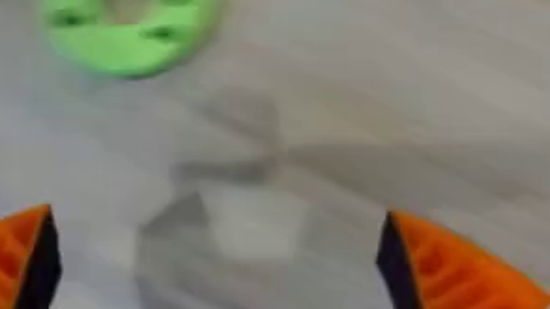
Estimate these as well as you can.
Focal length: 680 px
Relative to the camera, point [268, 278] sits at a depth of 15.1 inches.
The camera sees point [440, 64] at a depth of 15.4 inches.
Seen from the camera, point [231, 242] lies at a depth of 15.1 inches.
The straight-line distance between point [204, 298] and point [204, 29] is 5.9 inches.
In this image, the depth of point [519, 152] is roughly 15.4 inches.
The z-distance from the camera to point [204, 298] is 15.0 inches.
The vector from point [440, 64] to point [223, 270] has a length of 6.5 inches.
